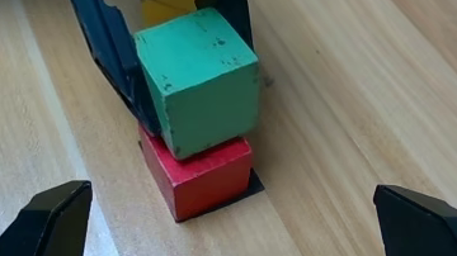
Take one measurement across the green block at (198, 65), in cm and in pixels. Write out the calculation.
Real span ≈ 5.5 cm
Edges: (183, 17), (224, 141)
Span in the image = √((224 − 183)² + (141 − 17)²) = 131 px
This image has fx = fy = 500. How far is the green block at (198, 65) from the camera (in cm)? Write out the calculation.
Distance = focal length × real span / span in the image = 500 × 5.5 / 131 = 21.0 cm
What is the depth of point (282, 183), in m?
0.26
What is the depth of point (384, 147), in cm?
26.6
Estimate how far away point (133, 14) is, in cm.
31.6
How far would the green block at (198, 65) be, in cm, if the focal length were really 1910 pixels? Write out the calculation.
Distance = focal length × real span / span in the image = 1910 × 5.5 / 131 = 80.2 cm
